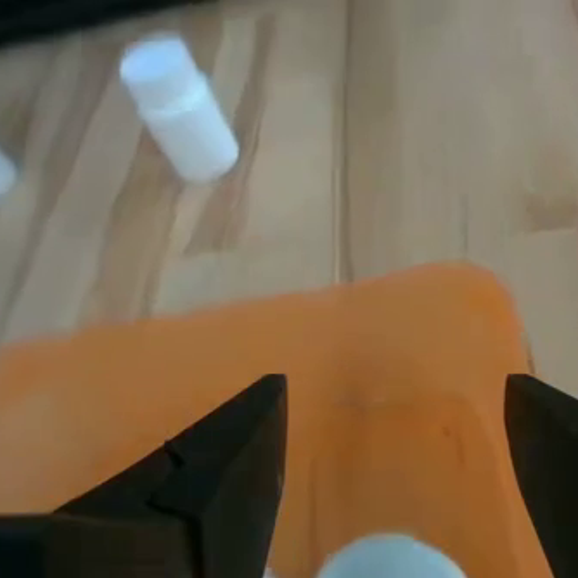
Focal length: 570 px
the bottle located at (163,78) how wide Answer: The real width of the bottle located at (163,78) is roughly 40 millimetres.
